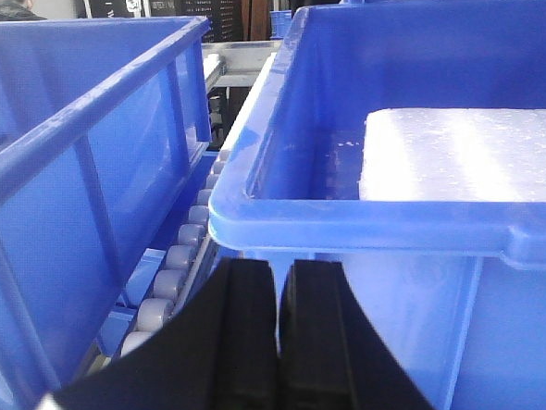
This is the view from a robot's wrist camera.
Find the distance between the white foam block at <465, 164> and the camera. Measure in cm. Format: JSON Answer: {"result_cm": 39.5}
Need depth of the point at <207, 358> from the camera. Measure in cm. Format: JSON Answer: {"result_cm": 7.7}
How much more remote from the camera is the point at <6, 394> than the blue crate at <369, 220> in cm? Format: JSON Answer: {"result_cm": 9.0}
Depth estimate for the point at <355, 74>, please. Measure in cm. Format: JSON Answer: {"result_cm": 59.1}
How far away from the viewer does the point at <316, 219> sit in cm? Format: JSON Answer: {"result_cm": 17.8}
